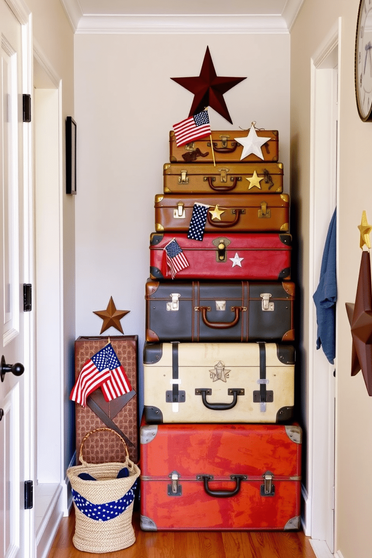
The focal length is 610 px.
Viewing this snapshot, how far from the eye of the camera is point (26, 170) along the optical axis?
2.28 m

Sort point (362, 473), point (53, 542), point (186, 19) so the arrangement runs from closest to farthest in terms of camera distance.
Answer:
point (362, 473) < point (53, 542) < point (186, 19)

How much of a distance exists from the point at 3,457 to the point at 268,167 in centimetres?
180

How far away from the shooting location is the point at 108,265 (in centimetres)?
345

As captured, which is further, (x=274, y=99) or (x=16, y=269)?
(x=274, y=99)

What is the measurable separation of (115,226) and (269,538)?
1.82m

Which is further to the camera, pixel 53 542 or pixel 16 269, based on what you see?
pixel 53 542

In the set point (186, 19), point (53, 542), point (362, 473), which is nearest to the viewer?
point (362, 473)

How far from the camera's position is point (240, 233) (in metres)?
2.95

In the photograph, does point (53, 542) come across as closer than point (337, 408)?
No

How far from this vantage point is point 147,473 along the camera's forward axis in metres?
2.83

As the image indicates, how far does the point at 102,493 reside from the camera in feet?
8.63

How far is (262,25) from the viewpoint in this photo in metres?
3.36

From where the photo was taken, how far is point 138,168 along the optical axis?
344 cm

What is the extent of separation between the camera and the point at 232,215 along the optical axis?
295cm

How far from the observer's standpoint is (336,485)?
2336 millimetres

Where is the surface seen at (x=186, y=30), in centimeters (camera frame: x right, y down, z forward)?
(0, -137, 337)

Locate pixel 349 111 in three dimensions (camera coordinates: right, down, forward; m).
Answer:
(0.57, -0.59, 2.14)

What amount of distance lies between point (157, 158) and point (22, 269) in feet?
4.63

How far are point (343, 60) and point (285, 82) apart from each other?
48.9 inches

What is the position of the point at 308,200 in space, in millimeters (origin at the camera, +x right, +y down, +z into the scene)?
(574, -366, 2849)

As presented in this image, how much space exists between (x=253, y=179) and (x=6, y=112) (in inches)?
51.6

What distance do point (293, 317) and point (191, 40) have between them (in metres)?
1.65
